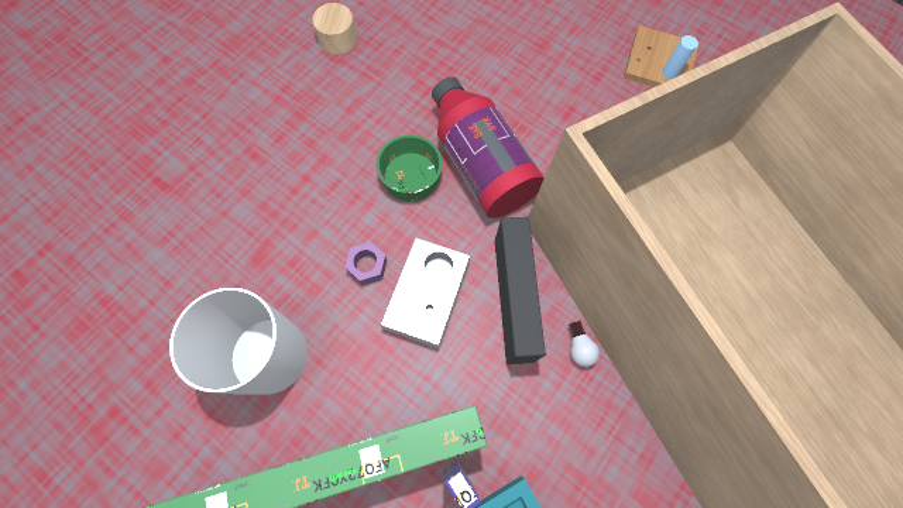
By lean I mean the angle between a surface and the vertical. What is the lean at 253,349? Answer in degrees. About 90 deg.
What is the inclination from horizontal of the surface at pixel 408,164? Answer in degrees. About 0 deg.
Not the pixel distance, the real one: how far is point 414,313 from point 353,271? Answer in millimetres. About 66 millimetres.
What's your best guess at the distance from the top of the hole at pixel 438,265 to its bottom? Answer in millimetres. About 19 millimetres.
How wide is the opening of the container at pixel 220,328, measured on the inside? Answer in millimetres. About 67 millimetres.
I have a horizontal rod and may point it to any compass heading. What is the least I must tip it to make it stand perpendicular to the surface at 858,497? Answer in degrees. About 90 deg.
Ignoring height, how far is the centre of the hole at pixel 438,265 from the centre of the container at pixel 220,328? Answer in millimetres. About 163 millimetres.
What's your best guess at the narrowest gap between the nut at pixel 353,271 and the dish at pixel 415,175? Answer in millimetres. About 52 millimetres.
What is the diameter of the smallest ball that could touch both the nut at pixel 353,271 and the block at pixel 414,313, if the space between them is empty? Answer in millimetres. About 17 millimetres.
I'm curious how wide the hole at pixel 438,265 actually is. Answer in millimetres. About 26 millimetres.
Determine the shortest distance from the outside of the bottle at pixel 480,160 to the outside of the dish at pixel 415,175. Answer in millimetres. About 6 millimetres.
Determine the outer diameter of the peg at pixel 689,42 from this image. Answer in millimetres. About 17 millimetres.
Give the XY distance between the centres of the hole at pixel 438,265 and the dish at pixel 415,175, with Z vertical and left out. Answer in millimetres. About 102 millimetres.
